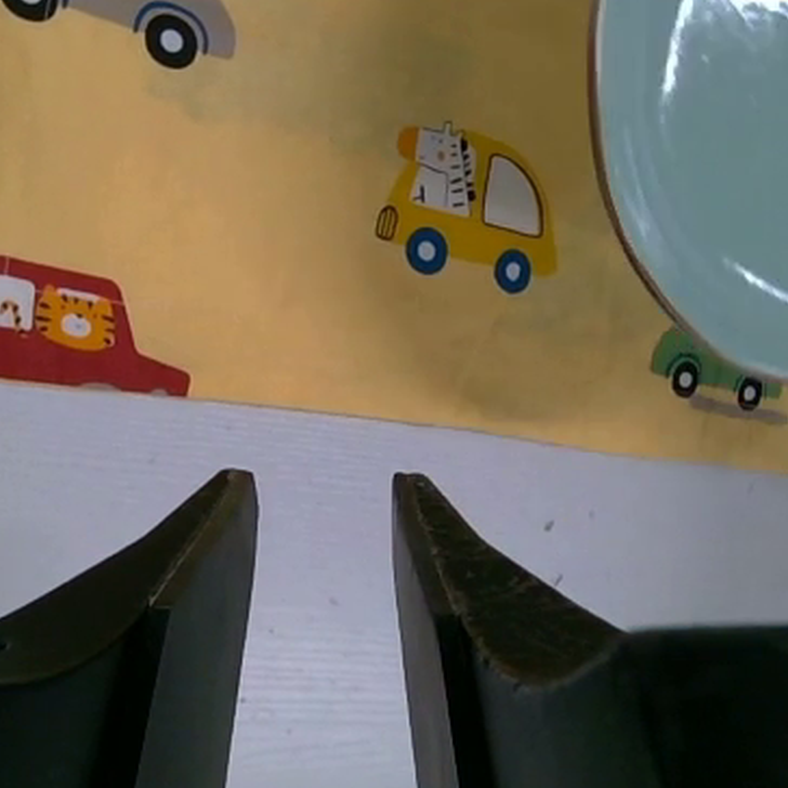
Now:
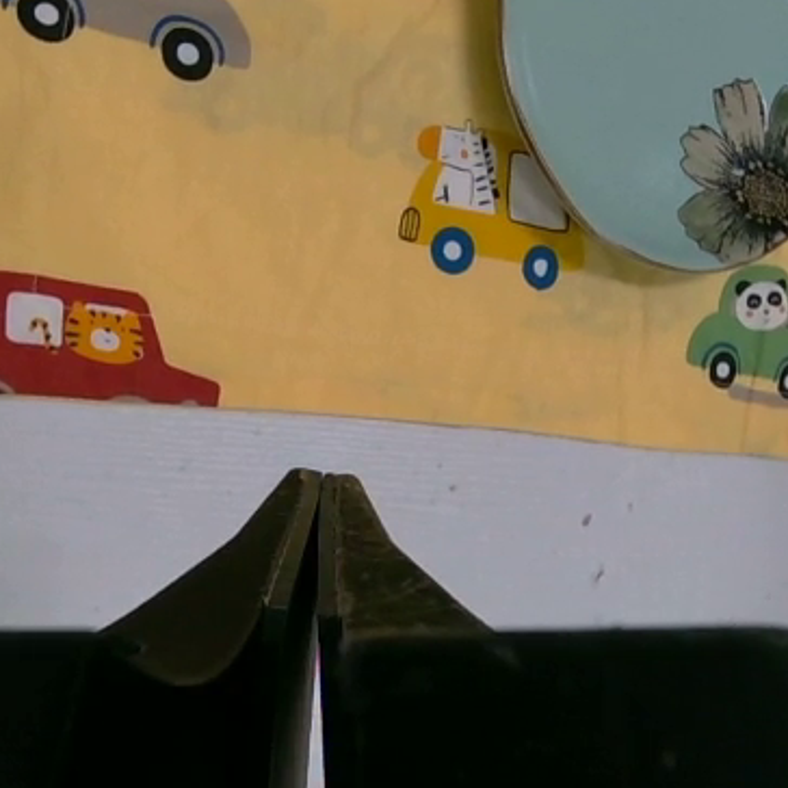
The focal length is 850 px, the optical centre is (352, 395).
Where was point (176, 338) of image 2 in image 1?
[148, 327]
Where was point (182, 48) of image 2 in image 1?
[166, 35]
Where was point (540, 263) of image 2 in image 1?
[512, 266]
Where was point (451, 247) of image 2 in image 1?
[425, 248]
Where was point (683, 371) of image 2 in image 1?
[646, 379]
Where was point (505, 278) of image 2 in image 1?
[477, 280]
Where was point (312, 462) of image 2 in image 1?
[279, 460]
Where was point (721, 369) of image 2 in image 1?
[684, 378]
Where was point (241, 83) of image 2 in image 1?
[224, 73]
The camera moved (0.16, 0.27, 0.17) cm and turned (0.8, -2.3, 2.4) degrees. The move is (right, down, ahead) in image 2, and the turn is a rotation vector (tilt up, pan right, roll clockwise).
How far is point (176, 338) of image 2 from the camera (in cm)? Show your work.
In image 1: (148, 327)
Lens distortion: small
Without the rotation = (148, 327) rotated by (-0.8, 2.3, -2.4) degrees = (182, 347)
Disparity in y = 347 - 338 = 9 px, too small to triangulate
Estimated depth ~ 29.4 cm
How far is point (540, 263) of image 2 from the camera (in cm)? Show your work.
In image 1: (512, 266)
Lens distortion: small
Without the rotation = (512, 266) rotated by (-0.8, 2.3, -2.4) degrees = (542, 270)
Disparity in y = 270 - 263 = 7 px, too small to triangulate
Estimated depth ~ 35.0 cm
